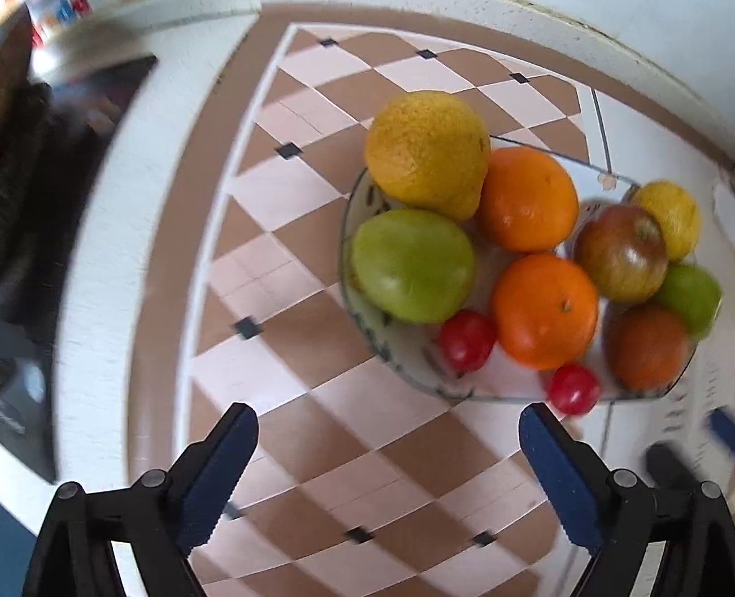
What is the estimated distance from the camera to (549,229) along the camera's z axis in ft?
0.531

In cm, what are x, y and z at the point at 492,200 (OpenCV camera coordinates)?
(6.4, -5.1, 16.5)

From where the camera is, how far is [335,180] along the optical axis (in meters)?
0.215

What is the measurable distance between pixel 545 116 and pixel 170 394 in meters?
0.348

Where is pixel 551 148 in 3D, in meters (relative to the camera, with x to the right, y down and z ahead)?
(0.142, -0.119, 0.225)

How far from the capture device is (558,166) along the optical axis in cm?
16.1

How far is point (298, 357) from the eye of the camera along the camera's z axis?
0.649 ft

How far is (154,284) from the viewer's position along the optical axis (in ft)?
0.662

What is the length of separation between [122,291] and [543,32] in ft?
1.377

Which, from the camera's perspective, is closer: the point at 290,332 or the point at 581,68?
the point at 290,332

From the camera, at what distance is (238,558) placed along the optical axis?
6.89 inches

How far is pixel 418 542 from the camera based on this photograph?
0.593 feet

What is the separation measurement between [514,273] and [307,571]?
0.226 meters

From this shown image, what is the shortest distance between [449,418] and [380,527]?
3.30 inches

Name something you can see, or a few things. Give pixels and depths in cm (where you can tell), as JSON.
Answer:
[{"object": "large yellow lemon", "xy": [427, 153], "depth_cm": 13.7}, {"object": "patterned glass plate", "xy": [379, 328]}, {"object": "green apple", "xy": [692, 297]}, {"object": "red-green apple", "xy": [622, 255], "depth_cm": 15.3}, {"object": "green pear", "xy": [413, 266], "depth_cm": 15.0}, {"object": "small lemon", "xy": [670, 218], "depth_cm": 15.5}]

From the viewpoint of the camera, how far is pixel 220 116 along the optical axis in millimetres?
221

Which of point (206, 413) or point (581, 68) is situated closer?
point (206, 413)

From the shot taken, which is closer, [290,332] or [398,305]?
[398,305]
